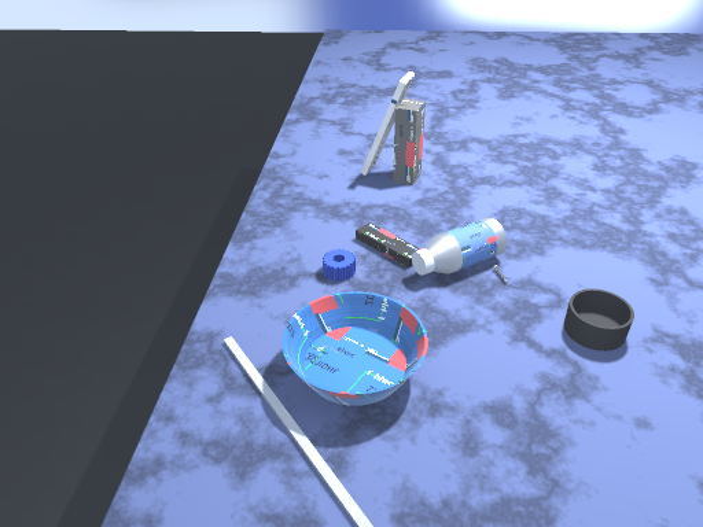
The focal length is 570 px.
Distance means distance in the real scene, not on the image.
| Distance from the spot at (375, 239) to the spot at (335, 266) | 0.085 meters |
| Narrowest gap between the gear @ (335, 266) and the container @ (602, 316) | 0.254 meters |
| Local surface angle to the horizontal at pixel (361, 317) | 62° |
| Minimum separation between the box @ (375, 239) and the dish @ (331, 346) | 0.113 meters |
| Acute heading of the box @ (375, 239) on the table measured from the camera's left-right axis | 45° |
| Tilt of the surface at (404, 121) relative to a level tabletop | 90° |
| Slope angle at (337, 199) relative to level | 0° |
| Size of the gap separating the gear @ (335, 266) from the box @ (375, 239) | 0.046 meters |
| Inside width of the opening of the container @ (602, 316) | 0.060 meters |
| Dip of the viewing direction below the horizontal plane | 37° |
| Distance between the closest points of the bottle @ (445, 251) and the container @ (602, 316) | 0.116 meters |
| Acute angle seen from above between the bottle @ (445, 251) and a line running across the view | 30° |
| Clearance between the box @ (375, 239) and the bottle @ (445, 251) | 0.009 meters |
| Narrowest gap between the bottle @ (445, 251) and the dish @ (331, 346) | 0.086 meters |
